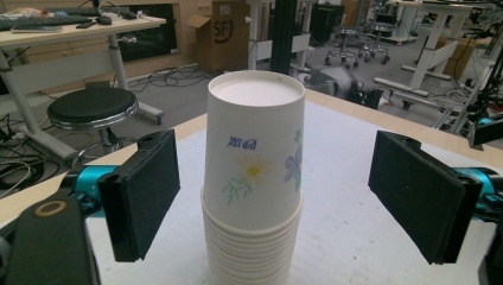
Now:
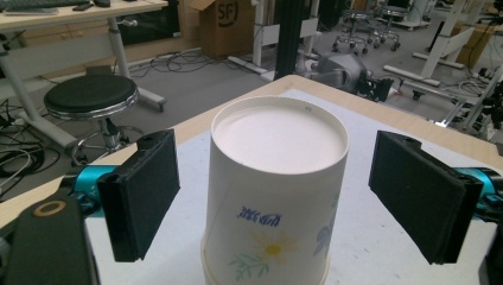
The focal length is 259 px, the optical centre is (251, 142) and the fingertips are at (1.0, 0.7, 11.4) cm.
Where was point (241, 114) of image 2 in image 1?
[230, 83]
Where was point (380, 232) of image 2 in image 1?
[359, 208]
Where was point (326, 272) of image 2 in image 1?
[300, 211]
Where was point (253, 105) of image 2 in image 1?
[238, 77]
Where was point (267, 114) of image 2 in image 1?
[250, 83]
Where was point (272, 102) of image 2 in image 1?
[252, 76]
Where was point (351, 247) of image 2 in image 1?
[332, 220]
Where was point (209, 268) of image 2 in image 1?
[208, 207]
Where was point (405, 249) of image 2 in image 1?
[381, 221]
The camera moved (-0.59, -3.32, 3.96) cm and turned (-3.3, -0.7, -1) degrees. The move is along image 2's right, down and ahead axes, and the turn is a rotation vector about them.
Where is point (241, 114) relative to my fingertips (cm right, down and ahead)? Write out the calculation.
Match in image 1: (230, 83)
Lens distortion: small
Without the rotation = (230, 83) rotated by (3.3, 0.7, 1) degrees = (234, 67)
Disparity in y = 67 - 114 = -47 px
Pixels from centre = 67 - 142 = -75 px
Depth = (focal length * move down - pixels from centre * move ahead) / disparity = (259 * (-3.32) - (-75) * 3.96) / (-47) = (-859.88 - (-297)) / (-47) = -562.88 / (-47) = 12.0 cm
Right of the camera = (x - centre x) * depth / focal length = (241 - 251) * 12.0 / 259 = -0.5 cm
Down from the camera = (y - centre y) * depth / focal length = (114 - 142) * 12.0 / 259 = -1.3 cm
From the fingertips = (right, down, depth) - fingertips = (-0.5, -1.3, 12.0) - (1.0, 0.7, 11.4) = (-1.5, -2.0, 0.6) cm
Between the fingers? maybe
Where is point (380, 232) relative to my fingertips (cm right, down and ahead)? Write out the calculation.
Match in image 1: (359, 208)
Lens distortion: small
Without the rotation = (359, 208) rotated by (3.3, 0.7, 1) degrees = (360, 194)
Disparity in y = 194 - 232 = -38 px
Pixels from centre = 194 - 142 = 52 px
Depth = (focal length * move down - pixels from centre * move ahead) / disparity = (259 * (-3.32) - 52 * 3.96) / (-38) = (-859.88 - 205.92) / (-38) = -1065.8 / (-38) = 28.0 cm
Right of the camera ≈ 14.1 cm
Down from the camera ≈ 9.8 cm
From the fingertips = (right, down, depth) - fingertips = (14.1, 9.8, 28.0) - (1.0, 0.7, 11.4) = (13.1, 9.1, 16.6) cm
Between the fingers? no
